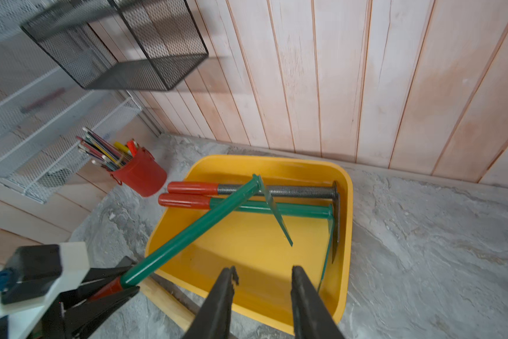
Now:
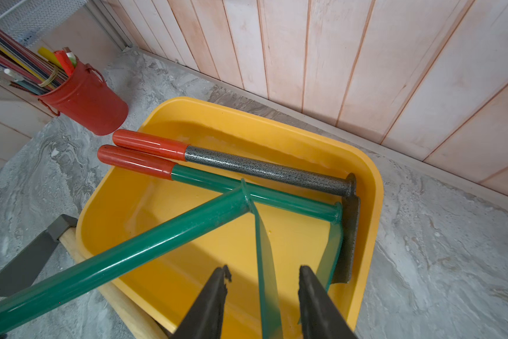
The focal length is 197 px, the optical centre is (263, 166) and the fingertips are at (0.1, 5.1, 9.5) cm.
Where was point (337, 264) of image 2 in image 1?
[332, 248]
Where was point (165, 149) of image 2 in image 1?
[203, 189]
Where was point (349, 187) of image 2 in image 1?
[333, 190]
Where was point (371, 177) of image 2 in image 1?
[344, 179]
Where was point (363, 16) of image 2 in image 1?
[315, 89]
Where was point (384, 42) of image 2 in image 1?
[331, 99]
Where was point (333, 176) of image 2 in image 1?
[322, 186]
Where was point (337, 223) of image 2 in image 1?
[330, 218]
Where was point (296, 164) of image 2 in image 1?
[295, 183]
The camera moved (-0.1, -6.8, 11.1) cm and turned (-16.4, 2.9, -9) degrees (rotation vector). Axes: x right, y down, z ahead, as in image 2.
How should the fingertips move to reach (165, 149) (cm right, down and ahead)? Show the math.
Same point in image 1: (203, 189)
Lens distortion: small, but non-square pixels can throw off triangulation
Depth by eye: about 27.5 cm
Right of the camera: about -13.6 cm
Down from the camera: about -2.2 cm
From the fingertips = (right, down, depth) - fingertips = (-13.6, -2.2, 27.5) - (0.1, 5.1, 9.5) = (-13.7, -7.3, 18.0) cm
If I closed now, would that point be between the fingertips? no
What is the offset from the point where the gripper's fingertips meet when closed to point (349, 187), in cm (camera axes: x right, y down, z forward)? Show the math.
Same point in image 1: (333, 190)
Lens distortion: small
Corrected for the turn = (333, 190) rotated by (16.4, -2.9, 9) degrees = (322, 143)
Shift in y = 143 - 187 = -44 px
Pixels from centre = 143 - 166 = -23 px
Depth = (focal length * move down - pixels from centre * move ahead) / shift = (197 * (-6.8) - (-23) * 11.1) / (-44) = (-1339.6 - (-255.3)) / (-44) = -1084.3 / (-44) = 24.6 cm
Right of the camera: about 10.8 cm
Down from the camera: about 2.4 cm
From the fingertips = (right, down, depth) - fingertips = (10.8, 2.4, 24.6) - (0.1, 5.1, 9.5) = (10.7, -2.7, 15.1) cm
If I closed now, would that point be between the fingertips? no
